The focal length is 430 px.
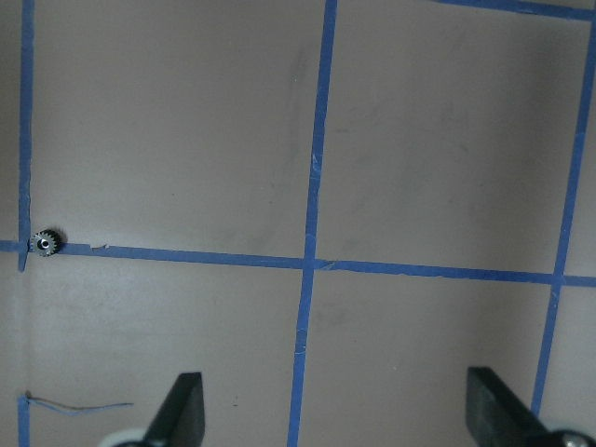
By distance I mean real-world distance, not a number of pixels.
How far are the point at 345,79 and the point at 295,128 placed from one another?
5.9cm

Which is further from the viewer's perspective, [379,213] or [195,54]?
[379,213]

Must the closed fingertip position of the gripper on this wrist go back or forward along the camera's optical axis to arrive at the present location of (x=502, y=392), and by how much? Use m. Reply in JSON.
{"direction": "back", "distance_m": 0.035}

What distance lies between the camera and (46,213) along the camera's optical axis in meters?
0.368

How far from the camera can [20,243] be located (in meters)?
0.370

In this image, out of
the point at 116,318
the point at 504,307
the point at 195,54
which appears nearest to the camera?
the point at 195,54

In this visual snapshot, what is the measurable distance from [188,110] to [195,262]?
13.1 centimetres

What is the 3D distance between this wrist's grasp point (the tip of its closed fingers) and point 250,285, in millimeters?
236

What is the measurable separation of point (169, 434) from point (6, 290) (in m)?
0.346

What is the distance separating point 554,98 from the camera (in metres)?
0.385

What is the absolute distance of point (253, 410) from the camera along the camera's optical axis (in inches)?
16.02

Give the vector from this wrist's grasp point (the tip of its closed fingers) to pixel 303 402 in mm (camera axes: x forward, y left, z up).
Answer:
(249, 9, -112)

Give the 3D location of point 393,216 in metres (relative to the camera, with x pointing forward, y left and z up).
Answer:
(0.390, -0.084, 0.006)

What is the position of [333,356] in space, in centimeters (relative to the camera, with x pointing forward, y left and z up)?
(40.5, -3.2, -12.4)

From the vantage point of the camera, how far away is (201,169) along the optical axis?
0.372m

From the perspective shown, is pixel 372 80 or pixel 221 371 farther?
pixel 221 371

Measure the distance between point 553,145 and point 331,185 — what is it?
205 millimetres

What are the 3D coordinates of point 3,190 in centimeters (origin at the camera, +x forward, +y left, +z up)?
(36.3, 25.0, 2.8)

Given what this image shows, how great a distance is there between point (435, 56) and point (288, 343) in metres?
0.286

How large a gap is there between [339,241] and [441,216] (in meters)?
0.096

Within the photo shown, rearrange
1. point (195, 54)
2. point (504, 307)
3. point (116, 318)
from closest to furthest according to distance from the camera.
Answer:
1. point (195, 54)
2. point (116, 318)
3. point (504, 307)

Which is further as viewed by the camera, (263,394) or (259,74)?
(263,394)

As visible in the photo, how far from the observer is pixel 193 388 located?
133mm

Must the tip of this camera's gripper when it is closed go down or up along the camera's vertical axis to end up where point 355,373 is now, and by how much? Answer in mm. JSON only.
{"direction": "down", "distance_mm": 84}

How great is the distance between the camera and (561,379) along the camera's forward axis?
16.76 inches

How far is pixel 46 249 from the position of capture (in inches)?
14.38

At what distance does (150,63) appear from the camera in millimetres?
357
